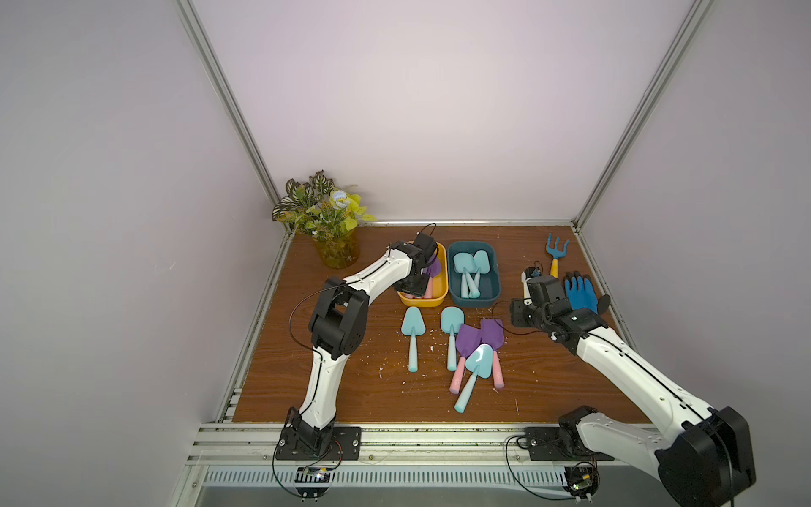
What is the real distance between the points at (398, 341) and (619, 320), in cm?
72.7
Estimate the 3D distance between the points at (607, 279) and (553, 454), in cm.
64.9
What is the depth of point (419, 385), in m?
0.839
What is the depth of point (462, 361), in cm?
86.5
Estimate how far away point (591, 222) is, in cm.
119.7
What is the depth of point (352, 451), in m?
0.740
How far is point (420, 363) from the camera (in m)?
0.871
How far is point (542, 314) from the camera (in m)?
0.656
